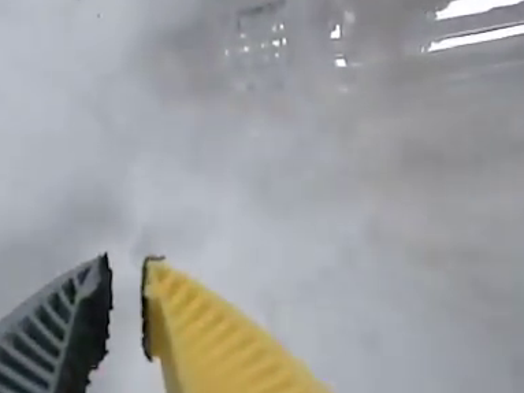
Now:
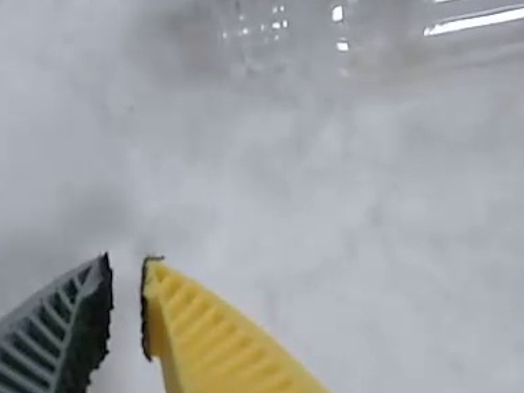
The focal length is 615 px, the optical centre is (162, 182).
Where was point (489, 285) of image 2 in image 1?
[483, 296]
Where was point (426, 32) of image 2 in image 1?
[422, 49]
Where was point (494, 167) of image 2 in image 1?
[488, 181]
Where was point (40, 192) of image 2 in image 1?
[44, 201]
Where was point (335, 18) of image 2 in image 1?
[333, 36]
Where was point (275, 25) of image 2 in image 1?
[275, 43]
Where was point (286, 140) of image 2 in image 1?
[285, 152]
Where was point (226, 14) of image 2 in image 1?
[227, 32]
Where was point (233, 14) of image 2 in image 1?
[234, 32]
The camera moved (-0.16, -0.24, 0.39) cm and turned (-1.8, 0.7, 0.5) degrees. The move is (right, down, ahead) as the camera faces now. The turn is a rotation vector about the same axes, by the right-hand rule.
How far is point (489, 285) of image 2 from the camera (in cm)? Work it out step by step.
Same point in image 1: (483, 296)
Lens distortion: small
With the camera's turn undone = (483, 296) rotated by (1.8, -0.7, -0.5) degrees = (473, 273)
Parallax in x = 473 − 489 = -16 px
Pixels from centre = 473 − 162 = 311 px
Depth = (focal length × move right − pixels from centre × move ahead) / parallax = (615 × (-0.16) − 311 × 0.39) / (-16) = (-98.4 − 121.29) / (-16) = -219.69 / (-16) = 13.7 cm
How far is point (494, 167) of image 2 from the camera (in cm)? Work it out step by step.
Same point in image 1: (488, 181)
Lens distortion: small
With the camera's turn undone = (488, 181) rotated by (1.8, -0.7, -0.5) degrees = (479, 159)
Parallax in x = 479 − 494 = -15 px
Pixels from centre = 479 − 162 = 317 px
Depth = (focal length × move right − pixels from centre × move ahead) / parallax = (615 × (-0.16) − 317 × 0.39) / (-15) = (-98.4 − 123.63) / (-15) = -222.03 / (-15) = 14.8 cm
